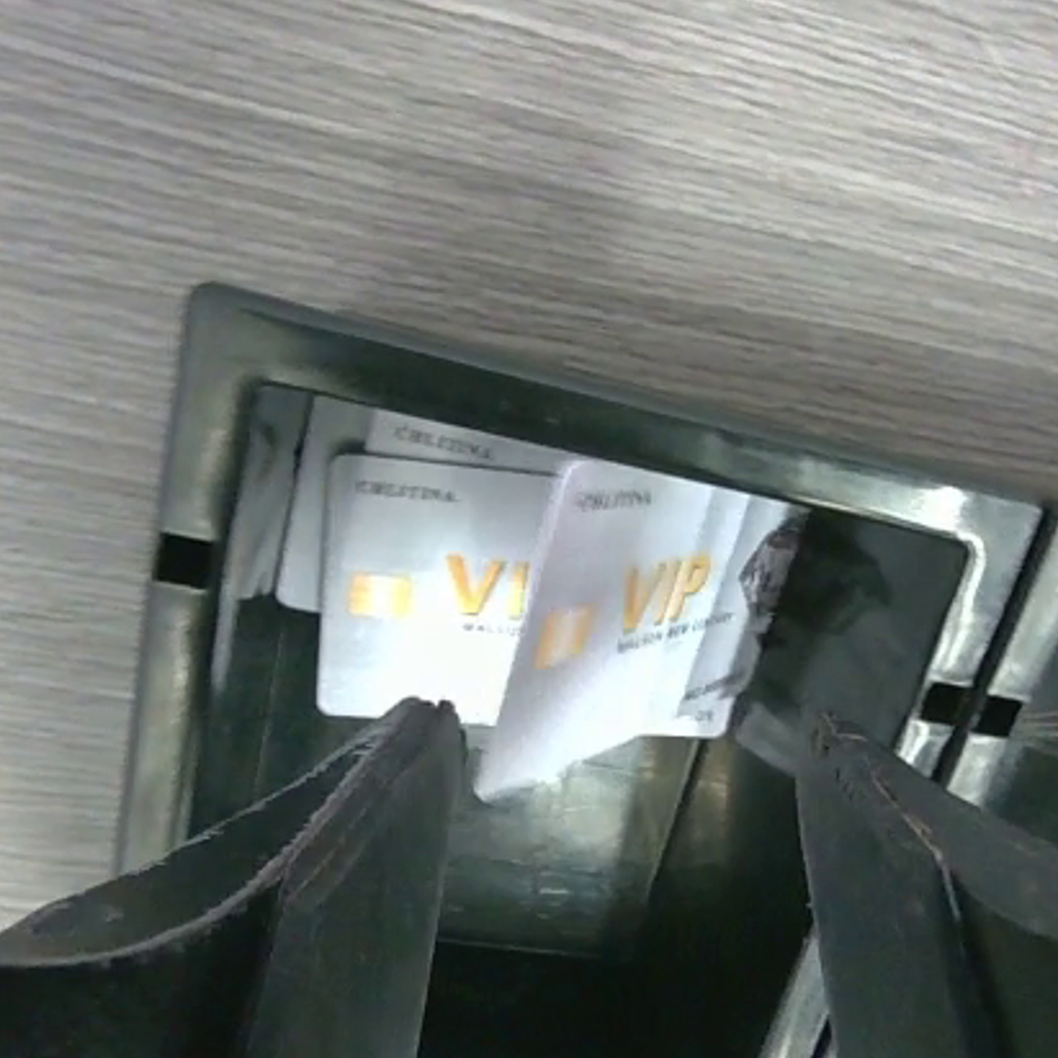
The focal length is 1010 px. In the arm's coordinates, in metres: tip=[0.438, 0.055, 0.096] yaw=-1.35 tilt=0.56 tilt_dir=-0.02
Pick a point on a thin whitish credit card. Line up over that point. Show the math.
Thin whitish credit card: pixel (343, 426)
Going straight down, the gripper lands at: (573, 563)
Offset right in the image ≈ -0.043 m
Offset up in the image ≈ 0.035 m
Image right, in the arm's axes = (cos(yaw), sin(yaw)) = (cos(-1.35), sin(-1.35)) = (0.219, -0.976)
Image up, in the arm's axes = (-sin(yaw), cos(yaw)) = (0.976, 0.219)
Move = offset right × image right + offset up × image up = -0.043 × (0.219, -0.976) + 0.035 × (0.976, 0.219) = (0.025, 0.050) m
Goal = tip + move = (0.438, 0.055) + (0.025, 0.050) = (0.463, 0.105) m
Distance to move = √(0.025² + 0.050²) = 0.056 m
Lined up before the move (within 0.02 m)? 0.056 ≥ 0.02, so no
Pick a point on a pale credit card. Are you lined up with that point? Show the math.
Pale credit card: pixel (428, 547)
Going straight down, the gripper lands at: (573, 563)
Offset right in the image ≈ -0.029 m
Offset up in the image ≈ 0.011 m
Image right, in the arm's axes = (cos(yaw), sin(yaw)) = (cos(-1.35), sin(-1.35)) = (0.219, -0.976)
Image up, in the arm's axes = (-sin(yaw), cos(yaw)) = (0.976, 0.219)
Move = offset right × image right + offset up × image up = -0.029 × (0.219, -0.976) + 0.011 × (0.976, 0.219) = (0.004, 0.031) m
Goal = tip + move = (0.438, 0.055) + (0.004, 0.031) = (0.442, 0.086) m
Distance to move = √(0.004² + 0.031²) = 0.031 m
Lined up (within 0.02 m)? 0.031 ≥ 0.02, so no
